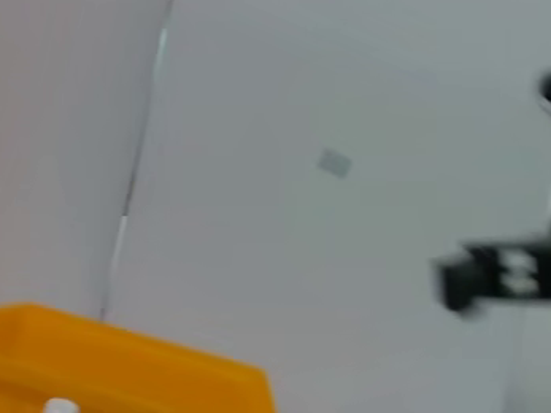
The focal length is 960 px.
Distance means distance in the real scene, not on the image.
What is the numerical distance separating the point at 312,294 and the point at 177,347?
1.071 feet

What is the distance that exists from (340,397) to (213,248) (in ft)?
0.633

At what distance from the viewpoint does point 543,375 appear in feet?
9.614

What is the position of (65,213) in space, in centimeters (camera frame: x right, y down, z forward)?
(-18.7, 0.6, 87.9)

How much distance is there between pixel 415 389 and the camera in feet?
3.033

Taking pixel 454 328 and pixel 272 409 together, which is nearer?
pixel 272 409

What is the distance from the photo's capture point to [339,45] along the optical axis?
93.9 centimetres

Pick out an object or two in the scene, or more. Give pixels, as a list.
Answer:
- trash can [69,389]

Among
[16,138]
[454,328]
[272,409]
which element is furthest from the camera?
[454,328]

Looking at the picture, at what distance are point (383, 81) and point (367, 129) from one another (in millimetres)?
49

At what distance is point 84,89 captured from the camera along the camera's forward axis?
860 mm

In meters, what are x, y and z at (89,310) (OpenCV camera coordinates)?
(-0.182, 0.102, 0.968)

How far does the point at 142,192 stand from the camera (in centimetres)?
98.8

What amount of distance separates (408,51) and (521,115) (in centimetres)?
12.3

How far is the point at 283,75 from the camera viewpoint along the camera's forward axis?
37.51 inches

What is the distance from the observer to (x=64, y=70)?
821mm

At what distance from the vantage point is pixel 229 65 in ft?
3.169

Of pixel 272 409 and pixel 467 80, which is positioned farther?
pixel 467 80
